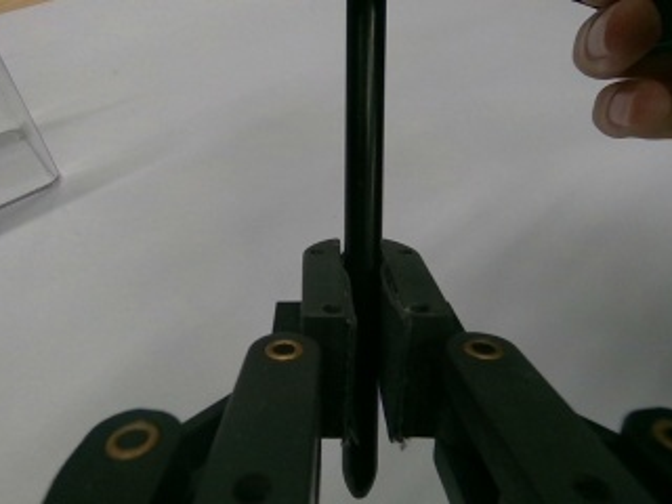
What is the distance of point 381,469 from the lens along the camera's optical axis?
148 mm

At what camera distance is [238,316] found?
0.181 metres

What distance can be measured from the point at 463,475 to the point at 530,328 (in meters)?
0.139

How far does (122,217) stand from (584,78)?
307 millimetres

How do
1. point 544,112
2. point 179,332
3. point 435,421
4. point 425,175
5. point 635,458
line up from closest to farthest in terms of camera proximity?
point 635,458
point 435,421
point 179,332
point 425,175
point 544,112

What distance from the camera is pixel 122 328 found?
17.3 cm

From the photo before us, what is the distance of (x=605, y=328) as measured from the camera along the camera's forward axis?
190mm

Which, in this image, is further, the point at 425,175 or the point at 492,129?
the point at 492,129

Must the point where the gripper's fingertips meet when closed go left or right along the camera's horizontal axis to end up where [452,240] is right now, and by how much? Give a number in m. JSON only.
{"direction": "right", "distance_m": 0.050}

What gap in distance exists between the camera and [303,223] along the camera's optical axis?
214 mm

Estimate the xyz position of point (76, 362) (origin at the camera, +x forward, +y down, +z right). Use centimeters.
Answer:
(16.3, 4.1, -9.6)

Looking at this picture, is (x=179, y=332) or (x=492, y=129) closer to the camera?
(x=179, y=332)

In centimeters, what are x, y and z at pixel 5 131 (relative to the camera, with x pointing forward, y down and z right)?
(18.5, -5.1, -14.1)

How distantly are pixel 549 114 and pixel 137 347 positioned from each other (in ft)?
0.873

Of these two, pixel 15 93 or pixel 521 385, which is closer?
pixel 521 385

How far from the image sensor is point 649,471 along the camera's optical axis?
52 mm

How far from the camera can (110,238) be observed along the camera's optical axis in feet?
0.657

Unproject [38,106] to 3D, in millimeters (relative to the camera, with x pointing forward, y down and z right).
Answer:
(256, -86, -174)

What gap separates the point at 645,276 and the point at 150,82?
0.947 ft

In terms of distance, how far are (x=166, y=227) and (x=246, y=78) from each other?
5.15 inches

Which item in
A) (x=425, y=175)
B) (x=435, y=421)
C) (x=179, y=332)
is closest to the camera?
(x=435, y=421)

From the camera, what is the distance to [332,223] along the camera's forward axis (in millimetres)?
216

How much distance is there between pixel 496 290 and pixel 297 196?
4.02 inches

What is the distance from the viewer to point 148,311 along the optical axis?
179 millimetres

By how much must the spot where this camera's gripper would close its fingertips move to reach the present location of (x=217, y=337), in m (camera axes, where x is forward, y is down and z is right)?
(0.060, 0.026, -0.050)

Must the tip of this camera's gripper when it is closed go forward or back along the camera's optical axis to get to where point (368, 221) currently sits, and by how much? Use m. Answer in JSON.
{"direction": "back", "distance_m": 0.034}

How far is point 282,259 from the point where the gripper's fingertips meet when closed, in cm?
9.1
